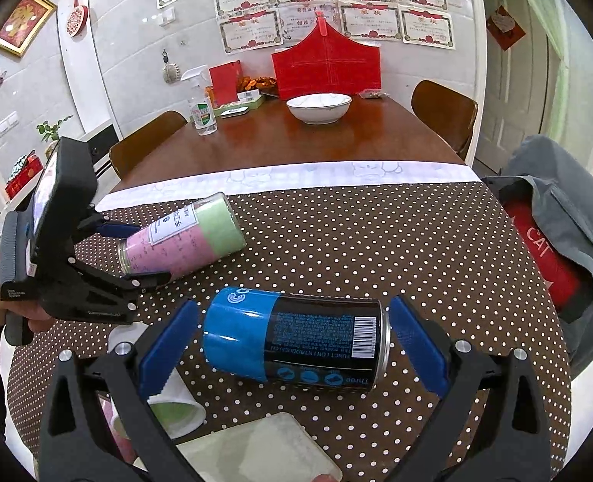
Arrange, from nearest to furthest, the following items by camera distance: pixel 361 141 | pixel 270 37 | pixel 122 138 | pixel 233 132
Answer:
pixel 361 141
pixel 233 132
pixel 270 37
pixel 122 138

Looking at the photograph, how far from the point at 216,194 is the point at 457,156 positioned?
1.439ft

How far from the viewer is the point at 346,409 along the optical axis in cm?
13.8

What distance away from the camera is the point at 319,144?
441mm

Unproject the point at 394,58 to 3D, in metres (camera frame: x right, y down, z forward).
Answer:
(0.452, -0.823, 0.774)

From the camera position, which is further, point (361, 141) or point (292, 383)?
point (361, 141)

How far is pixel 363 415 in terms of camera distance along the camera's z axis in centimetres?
13.2

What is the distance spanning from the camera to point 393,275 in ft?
0.699

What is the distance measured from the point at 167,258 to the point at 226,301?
102 millimetres

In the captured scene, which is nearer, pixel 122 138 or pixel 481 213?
pixel 481 213

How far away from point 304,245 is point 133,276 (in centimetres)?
17.6

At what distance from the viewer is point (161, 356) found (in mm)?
71

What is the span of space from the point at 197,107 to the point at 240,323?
65.7cm

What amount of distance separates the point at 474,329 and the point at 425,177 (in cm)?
24.3

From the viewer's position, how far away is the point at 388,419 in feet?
0.413

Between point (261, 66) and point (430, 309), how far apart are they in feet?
3.708

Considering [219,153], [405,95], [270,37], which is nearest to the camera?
[219,153]

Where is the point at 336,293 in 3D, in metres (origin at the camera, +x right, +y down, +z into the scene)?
(0.036, 0.048, 0.210)

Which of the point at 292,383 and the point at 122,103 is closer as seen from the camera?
the point at 292,383

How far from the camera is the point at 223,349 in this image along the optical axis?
13.0 centimetres

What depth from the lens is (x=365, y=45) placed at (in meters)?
0.618

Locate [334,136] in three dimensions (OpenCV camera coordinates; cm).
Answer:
(8.1, -21.9, 46.3)

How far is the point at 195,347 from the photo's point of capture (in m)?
0.187
